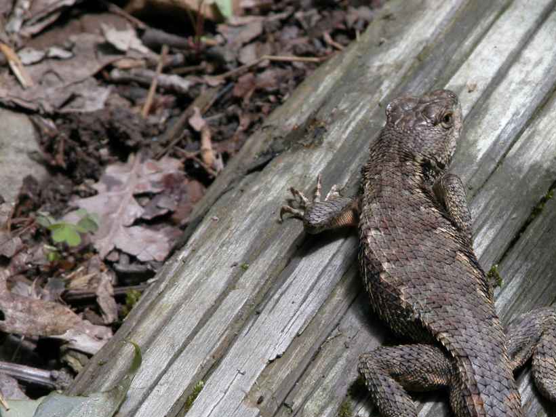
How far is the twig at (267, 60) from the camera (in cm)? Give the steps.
Endpoints: (213, 77), (326, 58)
Real size ≈ 2.3 cm
Apparent size = √((326 − 213)² + (77 − 58)²) = 115 px
Focal length ≈ 6970 px
Depth = focal length × real size ÷ apparent size = 6970 × 2.3 ÷ 115 = 139.4 cm
